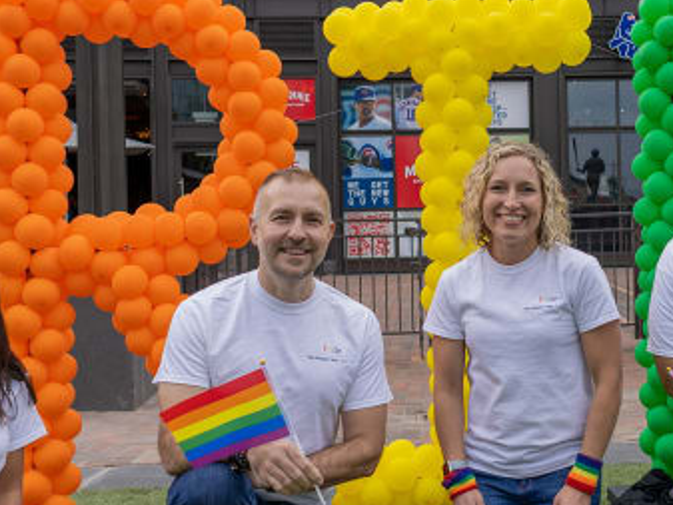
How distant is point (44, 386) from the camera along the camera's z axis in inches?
156

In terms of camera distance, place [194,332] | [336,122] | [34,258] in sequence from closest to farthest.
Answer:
[194,332] → [34,258] → [336,122]

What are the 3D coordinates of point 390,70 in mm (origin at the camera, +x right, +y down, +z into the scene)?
(227, -726, 4471)

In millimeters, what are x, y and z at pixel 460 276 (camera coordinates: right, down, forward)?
(396, 78, 3425)

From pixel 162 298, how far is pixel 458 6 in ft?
5.30

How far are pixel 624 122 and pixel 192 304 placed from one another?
18.7m

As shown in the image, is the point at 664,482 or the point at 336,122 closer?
the point at 664,482

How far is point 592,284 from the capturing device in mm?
3265

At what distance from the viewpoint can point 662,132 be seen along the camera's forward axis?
4.30m

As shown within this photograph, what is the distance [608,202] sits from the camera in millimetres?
20143

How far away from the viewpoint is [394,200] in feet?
66.9

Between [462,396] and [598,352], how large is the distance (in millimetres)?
459

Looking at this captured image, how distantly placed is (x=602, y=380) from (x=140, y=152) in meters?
17.9

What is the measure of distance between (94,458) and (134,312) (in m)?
2.27

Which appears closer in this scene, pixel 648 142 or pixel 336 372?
pixel 336 372

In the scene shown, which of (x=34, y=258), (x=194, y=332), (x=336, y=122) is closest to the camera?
(x=194, y=332)

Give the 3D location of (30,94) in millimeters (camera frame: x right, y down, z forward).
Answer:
(-1077, -551, 4024)

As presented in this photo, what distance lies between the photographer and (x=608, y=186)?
66.9ft

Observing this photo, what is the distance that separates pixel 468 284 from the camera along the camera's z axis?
3.40 metres

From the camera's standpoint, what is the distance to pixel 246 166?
4076 mm

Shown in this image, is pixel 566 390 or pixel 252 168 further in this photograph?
pixel 252 168

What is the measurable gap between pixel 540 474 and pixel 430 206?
1496 mm

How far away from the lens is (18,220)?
13.0 ft
